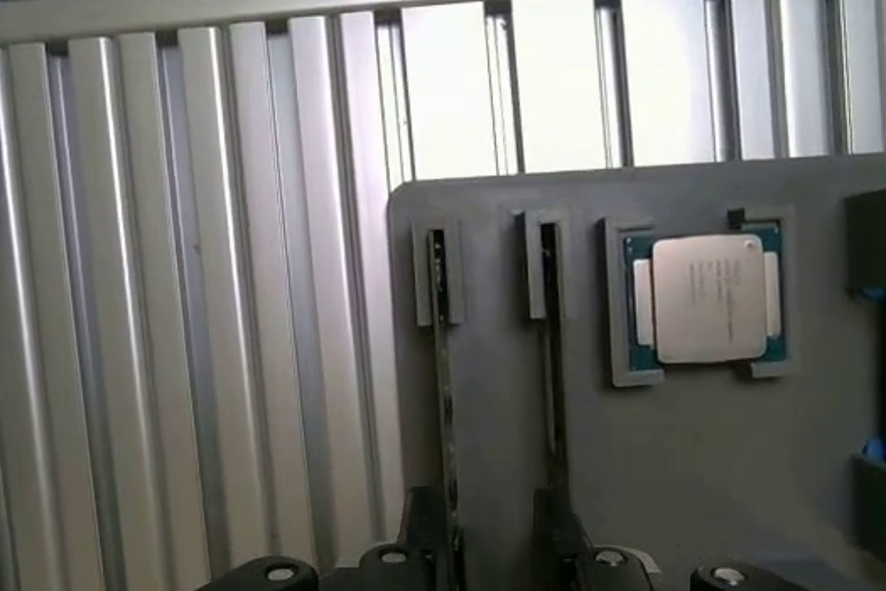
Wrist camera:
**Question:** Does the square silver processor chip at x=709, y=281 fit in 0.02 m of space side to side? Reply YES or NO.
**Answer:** NO

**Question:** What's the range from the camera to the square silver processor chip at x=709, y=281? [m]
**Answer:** 0.220

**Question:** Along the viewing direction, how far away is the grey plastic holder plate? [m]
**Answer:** 0.237

